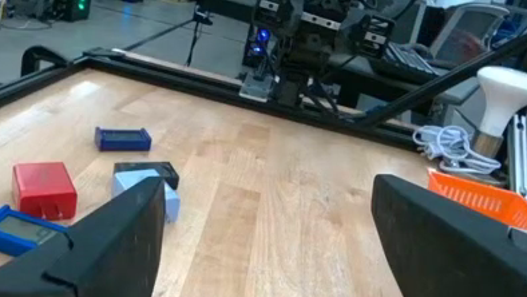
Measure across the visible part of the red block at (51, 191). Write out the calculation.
Physical size ≈ 5.1 cm
Edges: (14, 191), (75, 191)
Size in pixels = 75 − 14 = 61 px
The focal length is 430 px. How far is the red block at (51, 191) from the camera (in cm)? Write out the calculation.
Distance = focal length × physical size ÷ size in pixels = 430 × 5.1 ÷ 61 = 36.0 cm
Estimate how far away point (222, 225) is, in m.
0.420
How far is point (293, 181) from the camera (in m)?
0.542
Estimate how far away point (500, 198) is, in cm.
49.5
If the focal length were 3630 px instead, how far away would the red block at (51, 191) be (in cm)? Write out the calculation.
Distance = focal length × physical size ÷ size in pixels = 3630 × 5.1 ÷ 61 = 303.5 cm
